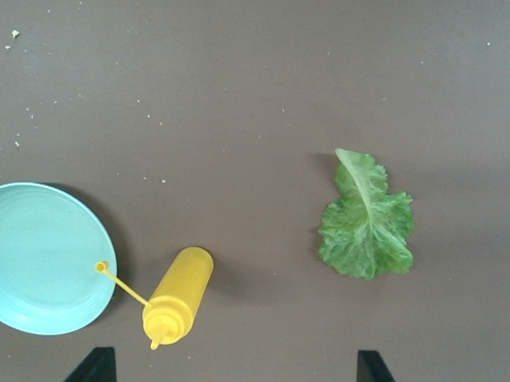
Relative to the gripper, is the leaf on the left? Reply YES or NO.

NO

How far forward until the jaws are level with the leaf? (Unit: mm)

approx. 315 mm

Tell me the up/down offset of the leaf relative to the end effector's line of sight in the wrist image. (Unit: mm)

6 mm up

